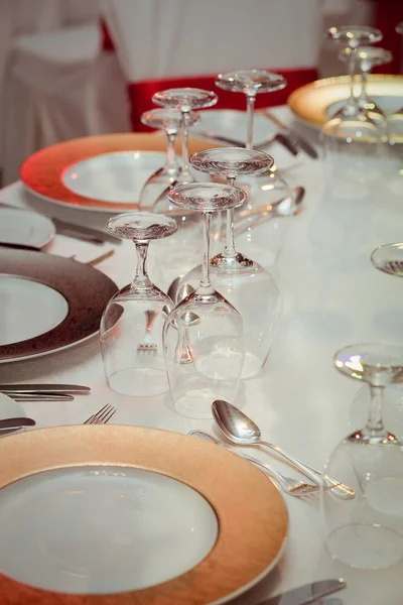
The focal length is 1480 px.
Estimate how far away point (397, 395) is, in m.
1.255
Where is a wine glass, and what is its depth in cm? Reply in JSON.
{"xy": [237, 264], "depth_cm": 143.0}
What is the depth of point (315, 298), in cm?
163.4
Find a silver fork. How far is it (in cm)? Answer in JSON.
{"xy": [280, 478], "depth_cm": 125.4}
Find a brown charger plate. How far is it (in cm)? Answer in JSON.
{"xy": [83, 149], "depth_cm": 208.7}
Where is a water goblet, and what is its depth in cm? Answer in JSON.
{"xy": [204, 320], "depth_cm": 135.3}
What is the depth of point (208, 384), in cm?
138.2
